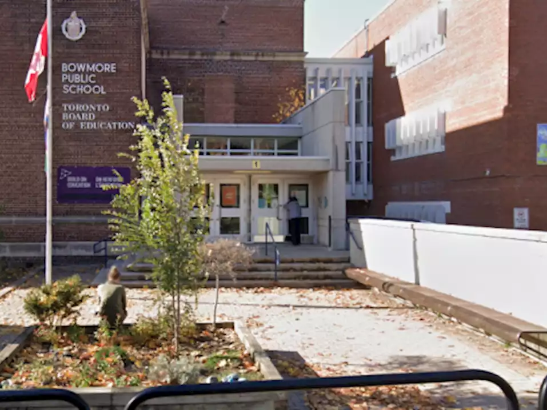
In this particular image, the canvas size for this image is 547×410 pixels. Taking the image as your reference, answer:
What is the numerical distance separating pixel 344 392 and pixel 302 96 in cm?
2458

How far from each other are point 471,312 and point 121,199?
5701 mm

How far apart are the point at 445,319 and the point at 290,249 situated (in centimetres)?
872

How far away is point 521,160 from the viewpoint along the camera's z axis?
67.9 feet

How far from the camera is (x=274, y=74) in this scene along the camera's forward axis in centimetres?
3135

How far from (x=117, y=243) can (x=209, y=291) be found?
26.0ft

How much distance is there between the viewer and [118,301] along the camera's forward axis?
9738 mm

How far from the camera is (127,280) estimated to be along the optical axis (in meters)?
17.3

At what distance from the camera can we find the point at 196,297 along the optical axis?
9.33m

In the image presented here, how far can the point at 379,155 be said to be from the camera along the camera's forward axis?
33210 millimetres

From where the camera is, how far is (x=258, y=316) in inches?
517

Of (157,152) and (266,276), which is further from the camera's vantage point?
(266,276)

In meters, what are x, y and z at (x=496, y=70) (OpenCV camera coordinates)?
(7.11, -4.30, 21.43)

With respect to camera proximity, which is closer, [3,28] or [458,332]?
[458,332]

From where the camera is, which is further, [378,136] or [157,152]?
[378,136]

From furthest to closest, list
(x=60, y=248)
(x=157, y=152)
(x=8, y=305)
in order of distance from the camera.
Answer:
(x=60, y=248) > (x=8, y=305) > (x=157, y=152)

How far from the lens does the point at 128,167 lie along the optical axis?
20979mm

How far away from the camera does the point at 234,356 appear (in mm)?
8431

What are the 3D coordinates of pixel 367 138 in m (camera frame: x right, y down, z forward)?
(4.81, -3.40, 34.44)

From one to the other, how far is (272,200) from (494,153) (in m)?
7.51

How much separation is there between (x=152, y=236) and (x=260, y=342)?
3103 millimetres

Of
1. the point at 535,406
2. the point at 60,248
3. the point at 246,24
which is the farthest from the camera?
the point at 246,24

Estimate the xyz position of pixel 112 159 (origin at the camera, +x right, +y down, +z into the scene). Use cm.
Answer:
(-493, -141, 2096)
